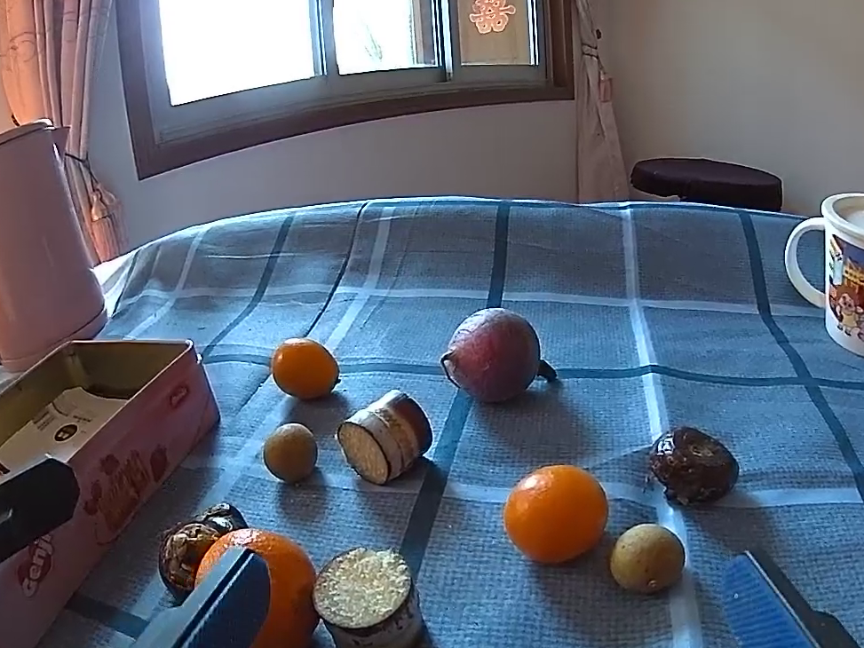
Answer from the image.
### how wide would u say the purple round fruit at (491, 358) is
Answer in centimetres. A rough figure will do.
5

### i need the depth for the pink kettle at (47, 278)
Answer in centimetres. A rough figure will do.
39

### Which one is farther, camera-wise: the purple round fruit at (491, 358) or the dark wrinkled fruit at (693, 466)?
purple round fruit

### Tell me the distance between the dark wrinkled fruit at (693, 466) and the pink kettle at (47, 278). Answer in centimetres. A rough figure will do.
56

